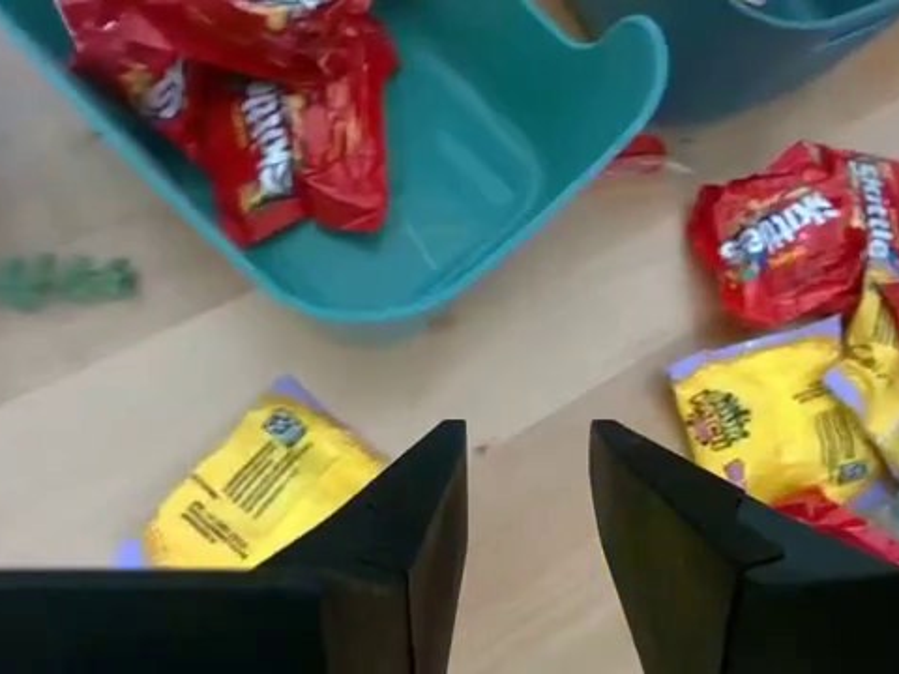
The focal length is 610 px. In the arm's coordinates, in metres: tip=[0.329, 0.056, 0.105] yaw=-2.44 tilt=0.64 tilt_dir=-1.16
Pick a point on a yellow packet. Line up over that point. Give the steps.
Yellow packet: pixel (776, 437)
Spot straight below the gripper: (434, 477)
Error right in the picture ≈ 0.131 m
Error up in the picture ≈ 0.014 m
Picture right, in the arm's axes = (cos(yaw), sin(yaw)) = (cos(-2.44), sin(-2.44)) = (-0.764, -0.645)
Picture up, in the arm's axes = (-sin(yaw), cos(yaw)) = (0.645, -0.764)
Move = error right × picture right + error up × picture up = 0.131 × (-0.764, -0.645) + 0.014 × (0.645, -0.764) = (-0.091, -0.095) m
Target = tip + move = (0.329, 0.056) + (-0.091, -0.095) = (0.238, -0.039) m
Distance to move = √((-0.091)² + (-0.095)²) = 0.132 m
Lined up before moving (within 0.02 m)? 0.132 ≥ 0.02, so no
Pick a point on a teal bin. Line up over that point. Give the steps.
Teal bin: pixel (523, 103)
Spot straight below the gripper: (434, 477)
Error right in the picture ≈ 0.031 m
Error up in the picture ≈ 0.142 m
Picture right, in the arm's axes = (cos(yaw), sin(yaw)) = (cos(-2.44), sin(-2.44)) = (-0.764, -0.645)
Picture up, in the arm's axes = (-sin(yaw), cos(yaw)) = (0.645, -0.764)
Move = error right × picture right + error up × picture up = 0.031 × (-0.764, -0.645) + 0.142 × (0.645, -0.764) = (0.068, -0.128) m
Target = tip + move = (0.329, 0.056) + (0.068, -0.128) = (0.397, -0.072) m
Distance to move = √(0.068² + (-0.128)²) = 0.145 m
Lined up before moving (within 0.02 m)? 0.145 ≥ 0.02, so no
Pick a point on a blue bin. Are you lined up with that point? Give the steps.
Blue bin: pixel (751, 47)
Spot straight below the gripper: (434, 477)
Error right in the picture ≈ 0.098 m
Error up in the picture ≈ 0.140 m
Picture right, in the arm's axes = (cos(yaw), sin(yaw)) = (cos(-2.44), sin(-2.44)) = (-0.764, -0.645)
Picture up, in the arm's axes = (-sin(yaw), cos(yaw)) = (0.645, -0.764)
Move = error right × picture right + error up × picture up = 0.098 × (-0.764, -0.645) + 0.140 × (0.645, -0.764) = (0.015, -0.170) m
Target = tip + move = (0.329, 0.056) + (0.015, -0.170) = (0.344, -0.114) m
Distance to move = √(0.015² + (-0.170)²) = 0.171 m
Lined up (within 0.02 m)? 0.171 ≥ 0.02, so no
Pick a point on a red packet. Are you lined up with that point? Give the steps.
Red packet: pixel (776, 236)
Spot straight below the gripper: (434, 477)
Error right in the picture ≈ 0.137 m
Error up in the picture ≈ 0.095 m
Picture right, in the arm's axes = (cos(yaw), sin(yaw)) = (cos(-2.44), sin(-2.44)) = (-0.764, -0.645)
Picture up, in the arm's axes = (-sin(yaw), cos(yaw)) = (0.645, -0.764)
Move = error right × picture right + error up × picture up = 0.137 × (-0.764, -0.645) + 0.095 × (0.645, -0.764) = (-0.043, -0.161) m
Target = tip + move = (0.329, 0.056) + (-0.043, -0.161) = (0.286, -0.105) m
Distance to move = √((-0.043)² + (-0.161)²) = 0.167 m
Lined up (within 0.02 m)? 0.167 ≥ 0.02, so no
